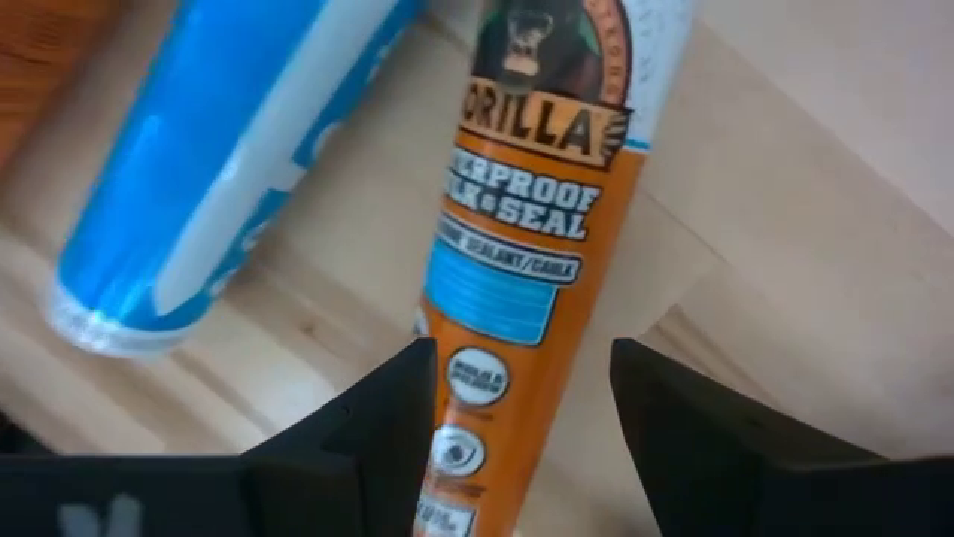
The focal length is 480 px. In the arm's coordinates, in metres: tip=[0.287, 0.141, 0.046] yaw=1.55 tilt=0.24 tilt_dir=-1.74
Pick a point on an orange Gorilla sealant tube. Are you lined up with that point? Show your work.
Orange Gorilla sealant tube: at (513, 255)
Going straight down, the gripper lands at: (532, 330)
Gap right in the image ≈ -0.005 m
Gap up in the image ≈ 0.020 m
Image right, in the arm's axes = (cos(yaw), sin(yaw)) = (cos(1.55), sin(1.55)) = (0.021, 1.000)
Image up, in the arm's axes = (-sin(yaw), cos(yaw)) = (-1.000, 0.021)
Move = gap right * image right + gap up * image up = -0.005 * (0.021, 1.000) + 0.020 * (-1.000, 0.021) = (-0.020, -0.005) m
New position = tip + move = (0.287, 0.141) + (-0.020, -0.005) = (0.267, 0.136) m
Length of the move = sqrt((-0.020)^2 + (-0.005)^2) = 0.021 m
Lined up (within 0.02 m)? 0.021 >= 0.02, so no
